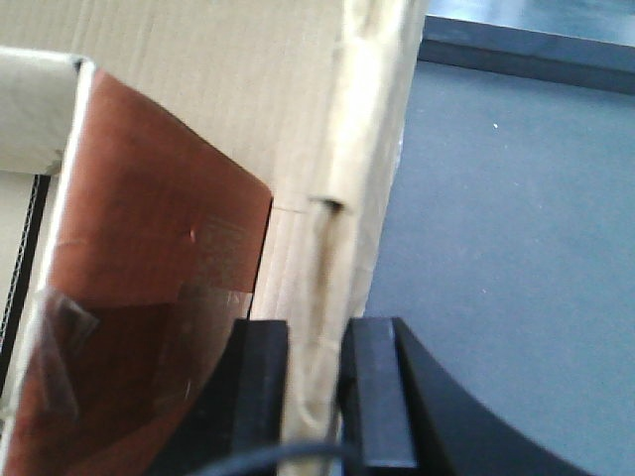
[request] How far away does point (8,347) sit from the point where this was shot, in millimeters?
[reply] 247 mm
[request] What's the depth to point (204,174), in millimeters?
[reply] 164 mm
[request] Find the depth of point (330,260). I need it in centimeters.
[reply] 9.1 cm
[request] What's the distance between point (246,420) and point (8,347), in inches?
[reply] 8.9 in
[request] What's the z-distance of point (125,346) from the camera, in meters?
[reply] 0.134 m
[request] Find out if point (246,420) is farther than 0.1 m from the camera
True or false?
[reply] False
